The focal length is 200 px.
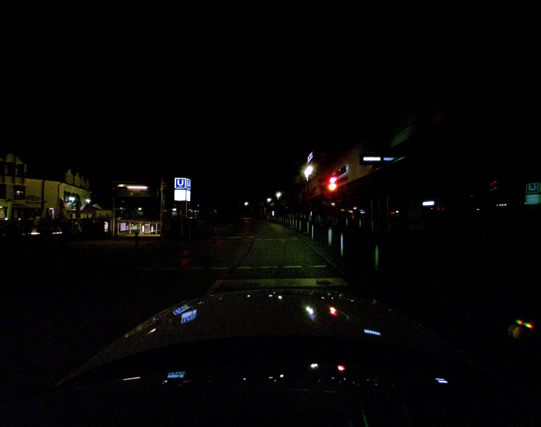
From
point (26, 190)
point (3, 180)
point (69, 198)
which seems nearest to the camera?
point (3, 180)

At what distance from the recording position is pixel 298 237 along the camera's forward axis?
12.0 m

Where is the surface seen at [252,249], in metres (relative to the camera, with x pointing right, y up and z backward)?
(-0.96, -1.57, -8.71)

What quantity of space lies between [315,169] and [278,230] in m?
9.02

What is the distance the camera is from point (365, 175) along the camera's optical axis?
32.2 ft

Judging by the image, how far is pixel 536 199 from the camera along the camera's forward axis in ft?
16.7

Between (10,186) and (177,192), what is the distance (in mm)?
35234

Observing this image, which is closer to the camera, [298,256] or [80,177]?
[298,256]

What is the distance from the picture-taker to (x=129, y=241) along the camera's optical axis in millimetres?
11228

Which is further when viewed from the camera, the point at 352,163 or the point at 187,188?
the point at 187,188

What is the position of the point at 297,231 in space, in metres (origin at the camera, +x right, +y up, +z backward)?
(1.70, -1.43, -15.11)

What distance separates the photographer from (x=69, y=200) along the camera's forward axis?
37675 millimetres

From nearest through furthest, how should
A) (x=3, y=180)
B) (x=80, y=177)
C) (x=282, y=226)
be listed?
1. (x=282, y=226)
2. (x=3, y=180)
3. (x=80, y=177)

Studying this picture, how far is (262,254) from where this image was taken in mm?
7623

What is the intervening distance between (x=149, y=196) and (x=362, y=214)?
1398 centimetres

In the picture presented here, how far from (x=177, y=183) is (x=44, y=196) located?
116 feet

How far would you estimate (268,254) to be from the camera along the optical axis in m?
7.58

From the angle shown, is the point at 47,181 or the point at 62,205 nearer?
the point at 62,205

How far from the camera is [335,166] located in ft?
48.0

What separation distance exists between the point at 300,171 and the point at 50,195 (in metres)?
40.1

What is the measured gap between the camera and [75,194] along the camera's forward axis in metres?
40.2

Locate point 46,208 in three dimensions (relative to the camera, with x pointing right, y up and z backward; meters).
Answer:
(-35.78, 0.61, -31.85)

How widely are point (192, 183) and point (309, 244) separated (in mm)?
11787
